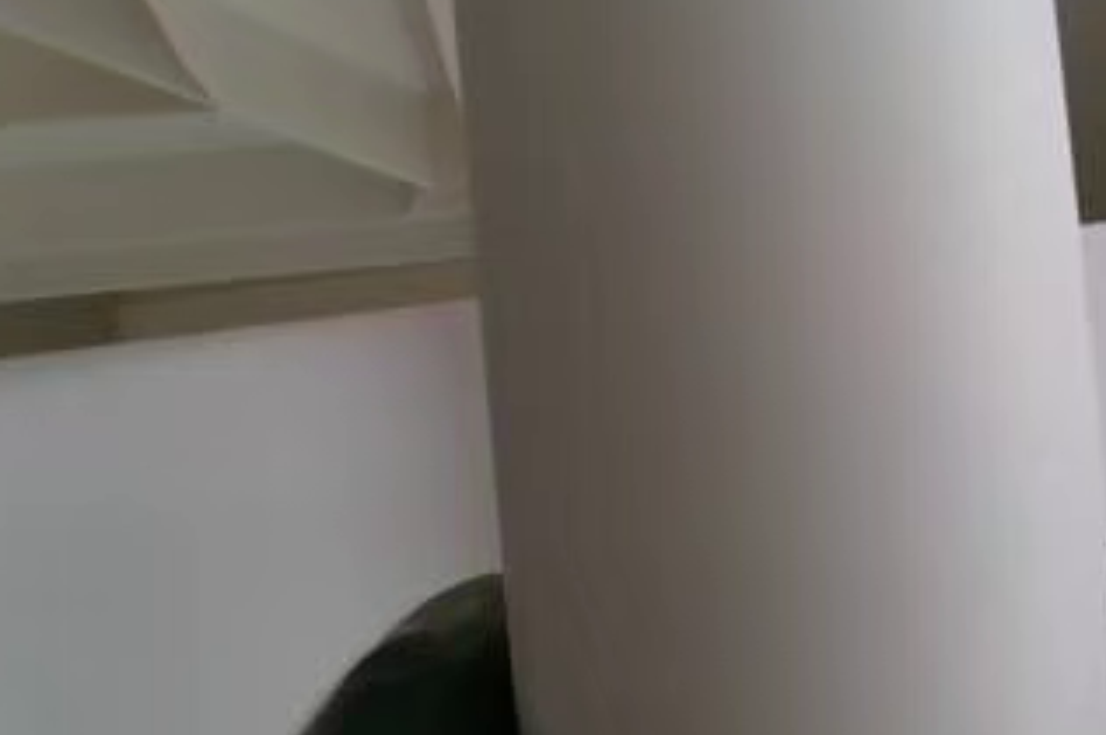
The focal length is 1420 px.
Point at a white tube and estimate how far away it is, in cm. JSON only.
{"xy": [792, 348], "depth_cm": 6.6}
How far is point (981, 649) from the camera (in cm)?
6.6
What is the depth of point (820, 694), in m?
0.07
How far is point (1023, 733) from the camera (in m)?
0.07
